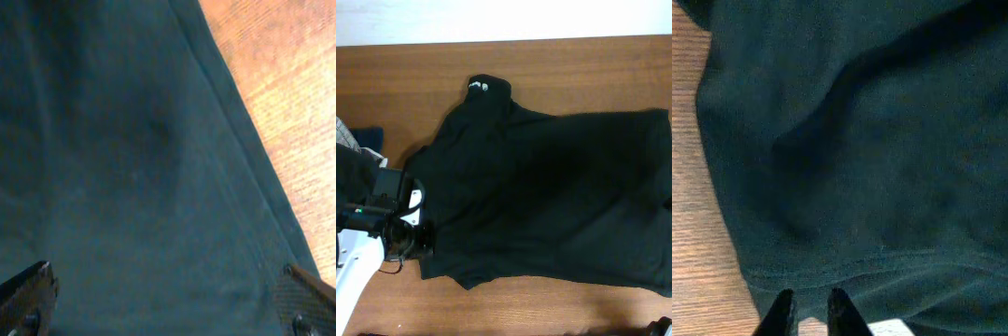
The vector from the spot at pixel (961, 306) to the dark hem at pixel (905, 256) has a length of 0.053 metres.
The spot at pixel (970, 307) lies at a distance from the spot at pixel (952, 128) of about 0.100 metres.
From where the picture was taken, the spot at pixel (961, 306) is about 0.194 metres away.
The range from the camera to the dark hem at pixel (905, 256) is 0.171 metres.
